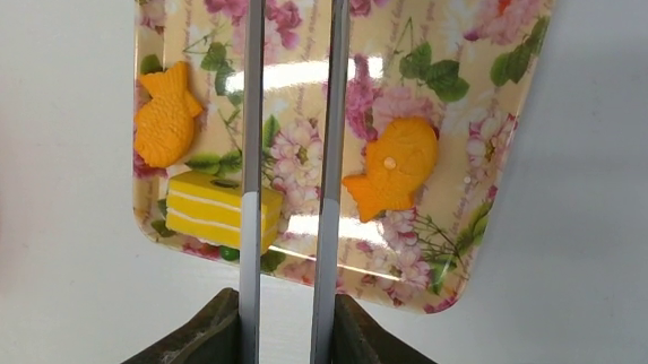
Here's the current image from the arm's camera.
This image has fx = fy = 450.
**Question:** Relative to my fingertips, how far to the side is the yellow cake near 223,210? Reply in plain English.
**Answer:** Around 3.8 centimetres left.

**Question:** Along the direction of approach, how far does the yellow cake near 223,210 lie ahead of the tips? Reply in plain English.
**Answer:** Close to 9.8 centimetres.

